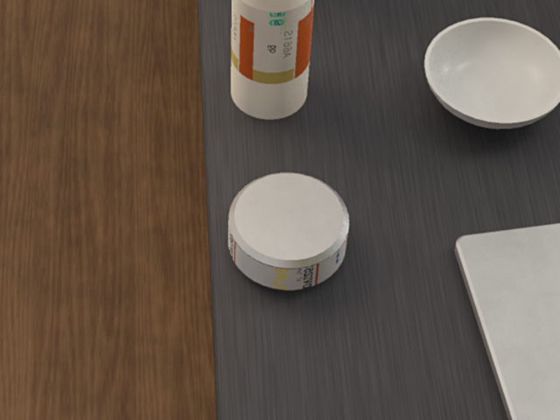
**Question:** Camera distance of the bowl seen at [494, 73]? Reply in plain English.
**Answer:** Along the camera's viewing axis, the bowl seen at [494, 73] is 44.4 in out.

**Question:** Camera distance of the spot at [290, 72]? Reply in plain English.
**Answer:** Along the camera's viewing axis, the spot at [290, 72] is 41.6 in out.

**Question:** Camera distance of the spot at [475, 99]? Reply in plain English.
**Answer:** Along the camera's viewing axis, the spot at [475, 99] is 43.7 in out.

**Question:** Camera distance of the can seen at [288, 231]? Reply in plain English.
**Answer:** Along the camera's viewing axis, the can seen at [288, 231] is 38.7 in out.

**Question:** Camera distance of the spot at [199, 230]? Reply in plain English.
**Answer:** Along the camera's viewing axis, the spot at [199, 230] is 78.8 in out.

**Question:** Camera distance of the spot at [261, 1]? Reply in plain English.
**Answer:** Along the camera's viewing axis, the spot at [261, 1] is 39.3 in out.

